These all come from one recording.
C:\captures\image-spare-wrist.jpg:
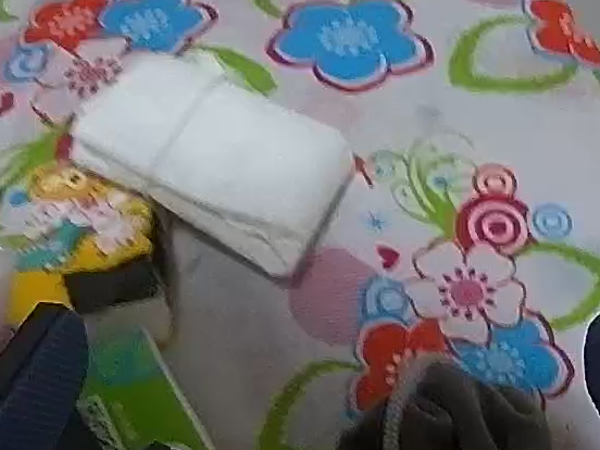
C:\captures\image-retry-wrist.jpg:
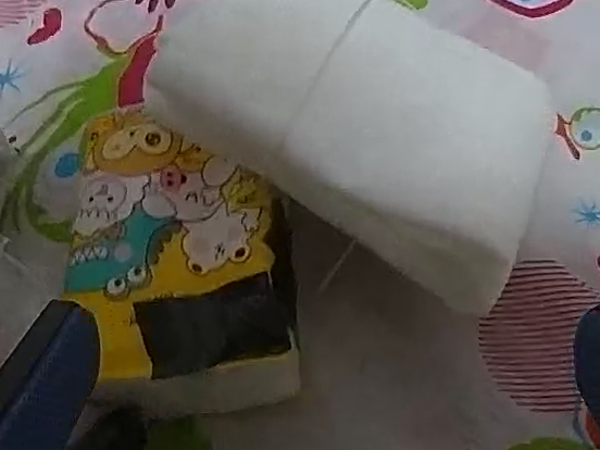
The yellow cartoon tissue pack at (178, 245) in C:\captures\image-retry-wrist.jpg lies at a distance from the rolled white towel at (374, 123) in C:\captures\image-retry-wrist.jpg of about 48 millimeters.
